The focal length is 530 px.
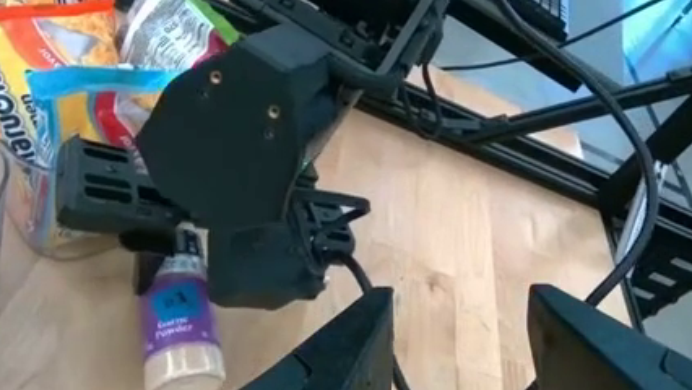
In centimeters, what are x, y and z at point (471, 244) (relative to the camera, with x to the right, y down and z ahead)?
(13.6, 5.3, 55.3)

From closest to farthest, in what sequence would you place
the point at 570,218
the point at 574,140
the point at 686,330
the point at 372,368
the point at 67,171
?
the point at 372,368
the point at 67,171
the point at 570,218
the point at 574,140
the point at 686,330

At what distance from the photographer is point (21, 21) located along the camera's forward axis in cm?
38.8

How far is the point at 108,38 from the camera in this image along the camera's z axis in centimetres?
42.1

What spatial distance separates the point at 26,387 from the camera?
0.330 metres

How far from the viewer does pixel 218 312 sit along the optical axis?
0.402 m

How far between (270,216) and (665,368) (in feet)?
0.541

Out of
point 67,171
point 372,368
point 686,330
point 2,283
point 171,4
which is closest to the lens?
point 372,368

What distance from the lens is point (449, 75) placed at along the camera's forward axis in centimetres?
75.8

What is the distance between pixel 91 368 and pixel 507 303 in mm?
363

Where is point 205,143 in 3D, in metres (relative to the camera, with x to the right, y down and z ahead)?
(-0.052, -0.019, 0.206)

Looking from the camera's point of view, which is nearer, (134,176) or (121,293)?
(134,176)

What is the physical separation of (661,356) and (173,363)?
31.0 centimetres

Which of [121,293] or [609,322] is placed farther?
[121,293]

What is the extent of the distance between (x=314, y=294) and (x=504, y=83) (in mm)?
668

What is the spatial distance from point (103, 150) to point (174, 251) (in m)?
0.067

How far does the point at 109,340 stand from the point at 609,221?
602mm

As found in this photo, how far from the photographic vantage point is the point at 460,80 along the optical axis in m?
0.762

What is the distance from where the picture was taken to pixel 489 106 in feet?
2.456

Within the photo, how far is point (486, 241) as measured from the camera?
56.4 cm

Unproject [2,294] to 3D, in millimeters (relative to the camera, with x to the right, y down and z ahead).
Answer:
(-218, 64, 361)

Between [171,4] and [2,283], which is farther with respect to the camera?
[171,4]

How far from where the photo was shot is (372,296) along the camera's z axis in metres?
0.099
